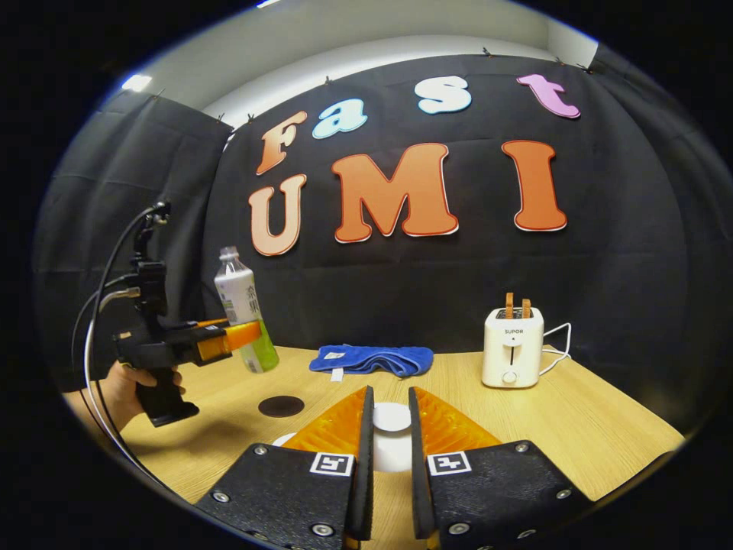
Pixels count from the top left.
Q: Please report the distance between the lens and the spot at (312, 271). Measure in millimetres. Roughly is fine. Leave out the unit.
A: 780
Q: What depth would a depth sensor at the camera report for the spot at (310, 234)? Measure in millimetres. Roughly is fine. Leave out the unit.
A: 778
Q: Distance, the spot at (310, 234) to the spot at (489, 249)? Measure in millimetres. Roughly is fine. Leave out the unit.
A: 544
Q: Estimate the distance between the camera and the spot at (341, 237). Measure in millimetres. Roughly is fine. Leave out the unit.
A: 728
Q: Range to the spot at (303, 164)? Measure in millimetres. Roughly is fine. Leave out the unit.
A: 800
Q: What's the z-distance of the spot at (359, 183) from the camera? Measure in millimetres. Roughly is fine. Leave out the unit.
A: 699
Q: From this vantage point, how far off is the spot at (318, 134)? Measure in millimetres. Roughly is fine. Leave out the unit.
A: 786
